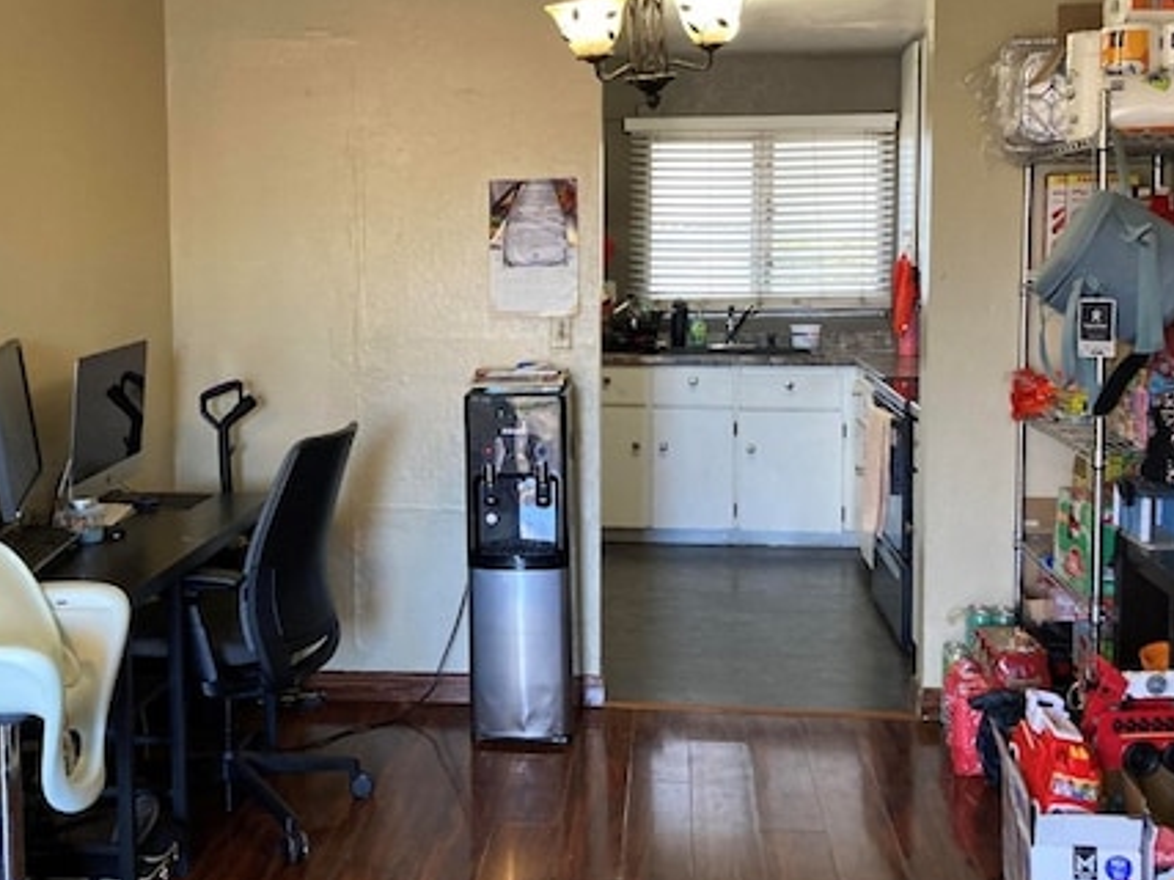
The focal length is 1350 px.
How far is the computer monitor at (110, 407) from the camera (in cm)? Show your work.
Opposite edges: (111, 347), (95, 491)
Physical size: about 36.8 cm
Size in the image = sqrt((111 - 95)^2 + (491 - 347)^2) = 145 px
Distance from the camera = focal length * physical size / size in the image = 1350 * 36.8 / 145 = 342.6 cm
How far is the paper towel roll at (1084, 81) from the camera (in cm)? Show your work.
Opposite edges: (1083, 31), (1087, 145)
Physical size: about 27.3 cm
Size in the image = sqrt((1087 - 1083)^2 + (145 - 31)^2) = 114 px
Distance from the camera = focal length * physical size / size in the image = 1350 * 27.3 / 114 = 323.3 cm
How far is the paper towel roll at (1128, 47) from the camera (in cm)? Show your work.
Opposite edges: (1099, 44), (1159, 44)
Physical size: about 13.8 cm
Size in the image = 1159 - 1099 = 60 px
Distance from the camera = focal length * physical size / size in the image = 1350 * 13.8 / 60 = 310.5 cm
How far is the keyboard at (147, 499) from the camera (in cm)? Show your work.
Opposite edges: (98, 496), (207, 499)
Physical size: about 29.8 cm
Size in the image = sqrt((207 - 98)^2 + (499 - 496)^2) = 109 px
Distance from the camera = focal length * physical size / size in the image = 1350 * 29.8 / 109 = 369.1 cm
